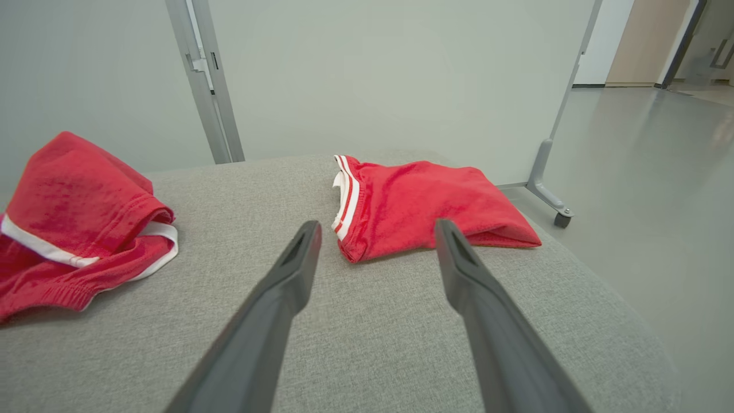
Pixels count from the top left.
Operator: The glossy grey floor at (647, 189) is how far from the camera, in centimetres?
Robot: Estimated at 120.4 centimetres.
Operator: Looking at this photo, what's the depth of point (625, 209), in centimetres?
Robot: It's 105.9 centimetres away.
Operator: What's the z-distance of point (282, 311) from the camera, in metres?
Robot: 0.076 metres from the camera.
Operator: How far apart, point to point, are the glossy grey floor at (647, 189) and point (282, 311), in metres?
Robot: Just about 1.705 metres.
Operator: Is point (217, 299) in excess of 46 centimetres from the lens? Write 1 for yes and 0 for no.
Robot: 0
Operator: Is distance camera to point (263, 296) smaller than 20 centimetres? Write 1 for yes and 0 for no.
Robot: 1
